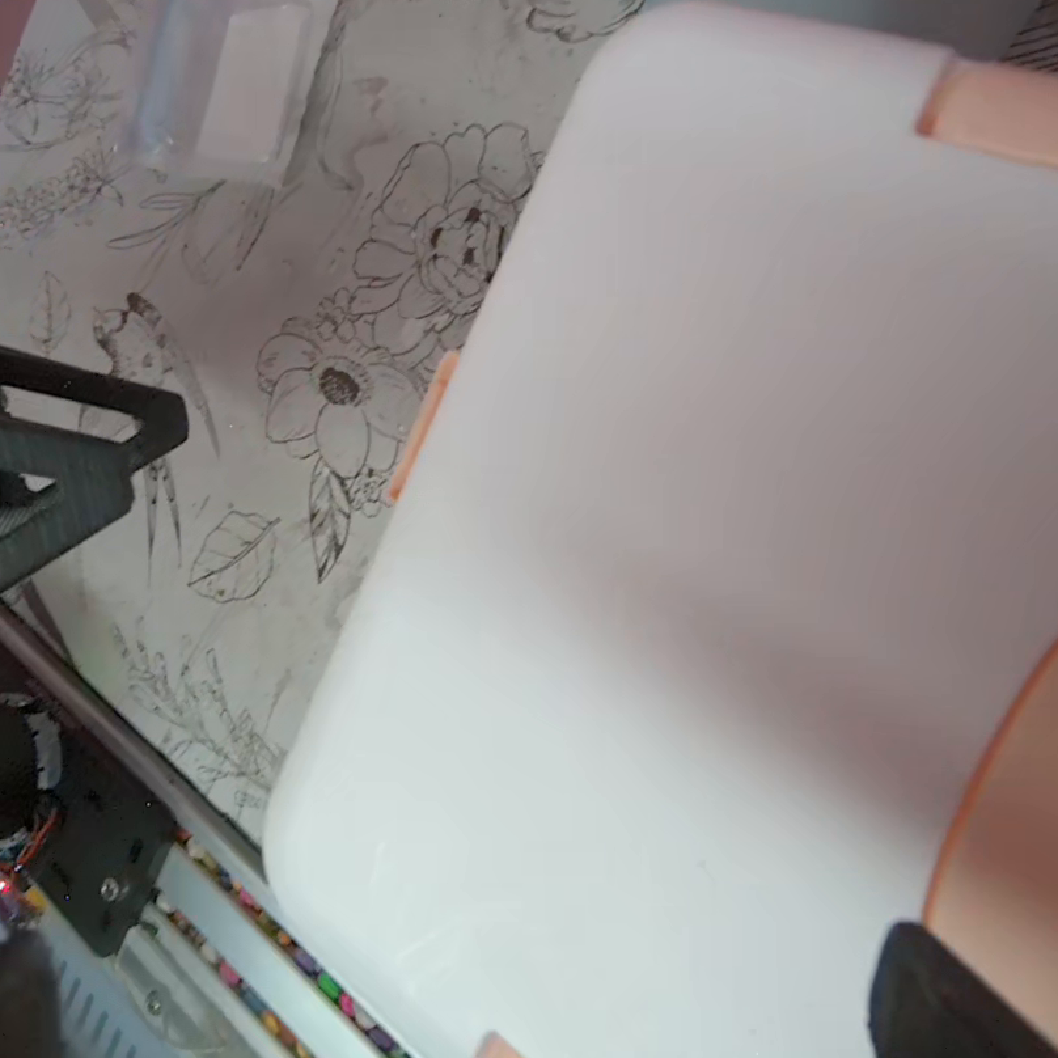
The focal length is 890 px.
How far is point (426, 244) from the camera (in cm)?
39.2
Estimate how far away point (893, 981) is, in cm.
9.1
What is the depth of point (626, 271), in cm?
18.2
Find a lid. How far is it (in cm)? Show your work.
Location: (860, 379)
Endpoints: (516, 1053), (981, 154)
Apparent size = sqrt((981 - 516)**2 + (1053 - 154)**2) = 1012 px
Actual size ~ 17.7 cm
Depth = focal length * actual size / apparent size = 890 * 17.7 / 1012 = 15.6 cm
